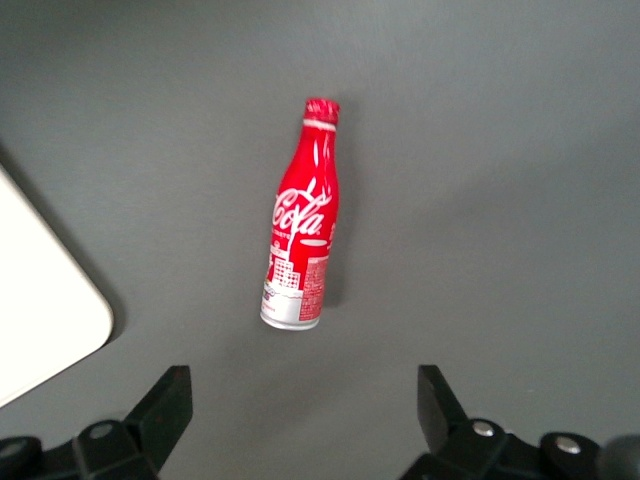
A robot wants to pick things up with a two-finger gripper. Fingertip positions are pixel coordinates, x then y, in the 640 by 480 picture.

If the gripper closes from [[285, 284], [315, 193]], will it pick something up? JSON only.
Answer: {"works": false, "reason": "too_narrow"}

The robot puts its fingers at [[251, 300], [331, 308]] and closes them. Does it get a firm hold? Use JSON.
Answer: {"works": false, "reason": "off_balance"}

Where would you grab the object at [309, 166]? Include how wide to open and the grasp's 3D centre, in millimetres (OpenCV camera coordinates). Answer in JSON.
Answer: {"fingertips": [[262, 209], [347, 222]], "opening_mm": 72, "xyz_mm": [-16, -21, 325]}

